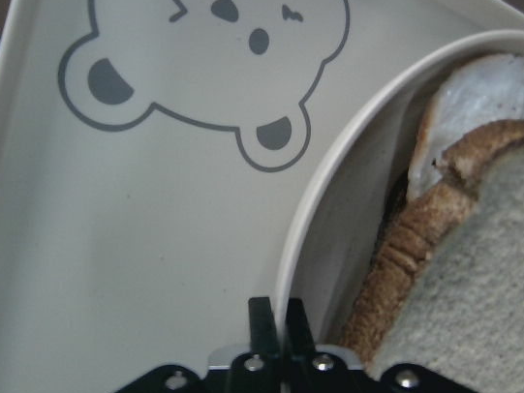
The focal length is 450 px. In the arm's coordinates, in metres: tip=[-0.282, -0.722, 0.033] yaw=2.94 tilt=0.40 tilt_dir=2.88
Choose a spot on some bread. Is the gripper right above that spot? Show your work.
Bread: at (454, 255)
Spot straight below the gripper: (242, 297)
Offset right in the image ≈ 0.049 m
Offset up in the image ≈ 0.030 m
Image right, in the arm's axes = (cos(yaw), sin(yaw)) = (cos(2.94), sin(2.94)) = (-0.980, 0.200)
Image up, in the arm's axes = (-sin(yaw), cos(yaw)) = (-0.200, -0.980)
Move = offset right * image right + offset up * image up = 0.049 * (-0.980, 0.200) + 0.030 * (-0.200, -0.980) = (-0.054, -0.020) m
Goal = tip + move = (-0.282, -0.722) + (-0.054, -0.020) = (-0.336, -0.742) m
Distance to move = sqrt((-0.054)^2 + (-0.020)^2) = 0.058 m
Lined up (within 0.02 m)? 0.058 >= 0.02, so no
